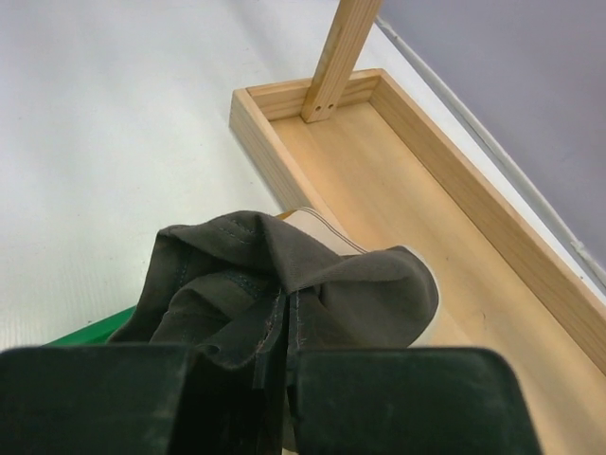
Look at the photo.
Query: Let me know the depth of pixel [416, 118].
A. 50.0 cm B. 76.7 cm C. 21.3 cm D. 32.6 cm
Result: A
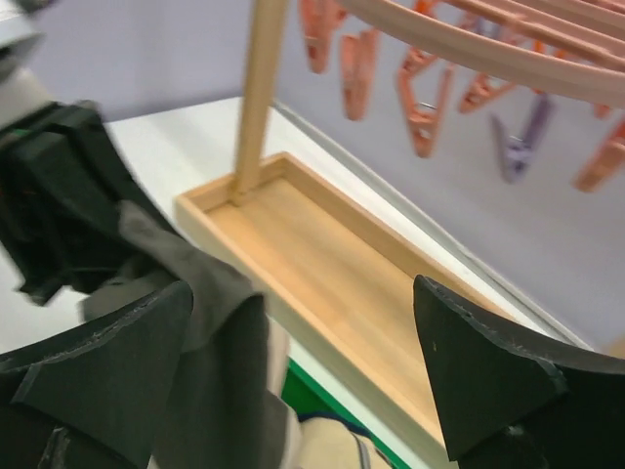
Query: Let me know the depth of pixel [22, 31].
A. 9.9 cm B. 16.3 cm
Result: B
